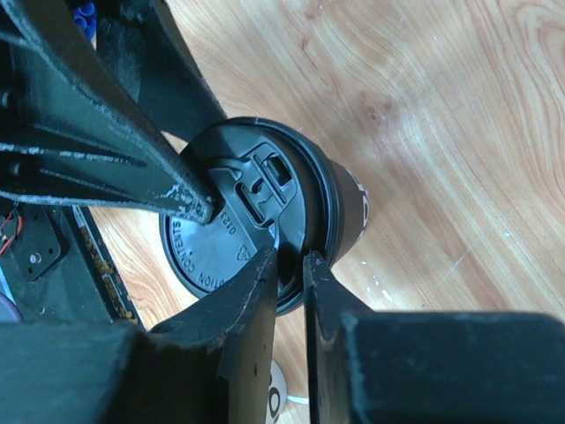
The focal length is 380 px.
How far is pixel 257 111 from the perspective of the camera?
29.0cm

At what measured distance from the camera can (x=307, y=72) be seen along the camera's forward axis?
0.270 m

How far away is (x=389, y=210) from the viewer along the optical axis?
0.248 meters

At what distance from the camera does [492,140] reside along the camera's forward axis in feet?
0.717

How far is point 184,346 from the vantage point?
4.4 centimetres

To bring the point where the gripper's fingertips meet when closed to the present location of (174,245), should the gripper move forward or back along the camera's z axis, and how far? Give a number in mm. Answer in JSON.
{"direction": "forward", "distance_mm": 30}

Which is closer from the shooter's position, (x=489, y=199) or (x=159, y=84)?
(x=159, y=84)

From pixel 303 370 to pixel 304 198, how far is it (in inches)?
7.34

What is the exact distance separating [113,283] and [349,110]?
0.292 metres

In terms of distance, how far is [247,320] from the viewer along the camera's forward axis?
0.081m

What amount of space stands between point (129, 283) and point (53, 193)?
0.724 feet

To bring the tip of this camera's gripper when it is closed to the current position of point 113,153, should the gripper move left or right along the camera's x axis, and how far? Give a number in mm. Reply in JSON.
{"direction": "left", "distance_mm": 67}

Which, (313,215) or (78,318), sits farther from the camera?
(78,318)

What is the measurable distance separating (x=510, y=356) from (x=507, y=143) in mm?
223

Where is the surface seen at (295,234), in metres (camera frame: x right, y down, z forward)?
(0.005, 0.008, 0.144)

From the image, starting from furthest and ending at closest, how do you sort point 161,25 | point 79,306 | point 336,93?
1. point 79,306
2. point 336,93
3. point 161,25

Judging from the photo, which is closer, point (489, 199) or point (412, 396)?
point (412, 396)

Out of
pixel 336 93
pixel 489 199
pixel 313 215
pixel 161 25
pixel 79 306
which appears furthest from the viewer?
pixel 79 306

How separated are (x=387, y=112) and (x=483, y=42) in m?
0.069

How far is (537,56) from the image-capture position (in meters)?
0.206

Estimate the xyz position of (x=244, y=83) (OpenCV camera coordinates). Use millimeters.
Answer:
(-29, -99, 294)

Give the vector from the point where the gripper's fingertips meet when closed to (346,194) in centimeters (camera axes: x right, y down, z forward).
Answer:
(2.5, -2.5, 1.7)

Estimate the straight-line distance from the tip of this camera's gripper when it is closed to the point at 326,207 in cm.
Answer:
2.4

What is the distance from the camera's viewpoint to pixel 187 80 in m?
0.184

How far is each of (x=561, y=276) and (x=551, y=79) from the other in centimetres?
11.2

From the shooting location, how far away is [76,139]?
14.4 centimetres

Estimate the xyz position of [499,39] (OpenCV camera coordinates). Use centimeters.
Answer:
(12.8, -10.2, 21.4)
